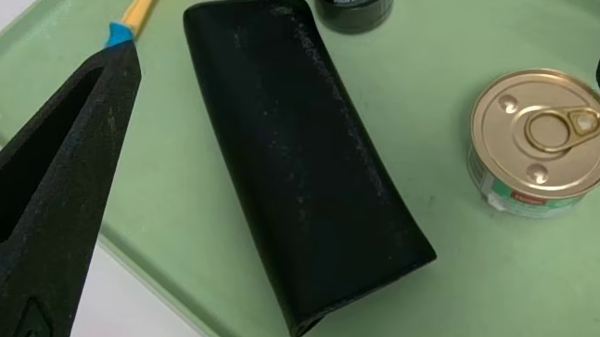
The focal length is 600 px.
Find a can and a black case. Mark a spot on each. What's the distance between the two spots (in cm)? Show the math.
Can: at (542, 154), depth: about 27.3 cm
Black case: at (336, 233), depth: about 25.9 cm
Offset in the image plane: about 10.0 cm
Depth offset = 27.3 - 25.9 = 1.4 cm
Distance = sqrt(offset in the image plane^2 + depth offset^2) = sqrt(10.0^2 + 1.4^2) = 10.1 cm
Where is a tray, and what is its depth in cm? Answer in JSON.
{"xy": [517, 324], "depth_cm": 26.8}
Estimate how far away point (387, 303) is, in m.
0.278
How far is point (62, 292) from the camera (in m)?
0.083
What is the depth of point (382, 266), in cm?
25.3
